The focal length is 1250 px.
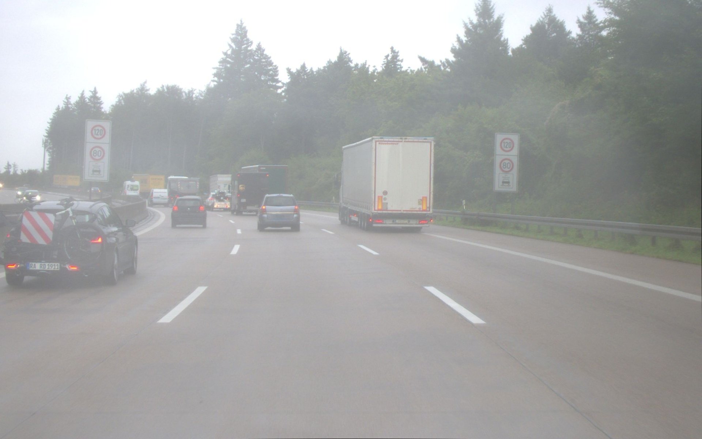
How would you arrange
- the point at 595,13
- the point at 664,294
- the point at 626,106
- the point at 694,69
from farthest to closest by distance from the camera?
the point at 595,13
the point at 626,106
the point at 694,69
the point at 664,294

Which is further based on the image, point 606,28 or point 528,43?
point 528,43

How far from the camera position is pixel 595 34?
2394 inches

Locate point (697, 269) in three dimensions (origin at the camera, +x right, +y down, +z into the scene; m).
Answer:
(7.33, 1.14, 26.29)

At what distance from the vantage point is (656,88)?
4837 cm

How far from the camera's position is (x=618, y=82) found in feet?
203

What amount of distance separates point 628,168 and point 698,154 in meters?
4.11

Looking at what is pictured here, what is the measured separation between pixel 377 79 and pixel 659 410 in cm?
4216

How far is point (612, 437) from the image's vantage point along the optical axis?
786 cm

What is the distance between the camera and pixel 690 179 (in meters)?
44.6

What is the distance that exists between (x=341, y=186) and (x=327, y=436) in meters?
43.0

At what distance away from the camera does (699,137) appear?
148 ft

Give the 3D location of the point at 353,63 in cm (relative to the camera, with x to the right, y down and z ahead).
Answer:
(20, -608, 5059)

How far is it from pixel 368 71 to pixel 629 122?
1129cm

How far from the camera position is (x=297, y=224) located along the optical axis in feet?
167

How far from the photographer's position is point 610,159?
5171 centimetres

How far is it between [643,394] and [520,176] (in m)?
52.8

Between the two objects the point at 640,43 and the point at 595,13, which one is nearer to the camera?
the point at 640,43

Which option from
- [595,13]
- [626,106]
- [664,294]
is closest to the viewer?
[664,294]

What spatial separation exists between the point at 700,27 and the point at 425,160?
1272 centimetres

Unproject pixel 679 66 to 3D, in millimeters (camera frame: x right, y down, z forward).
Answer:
(11628, -5195, 44046)

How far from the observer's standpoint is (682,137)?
147 ft

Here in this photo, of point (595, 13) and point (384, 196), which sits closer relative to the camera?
point (384, 196)
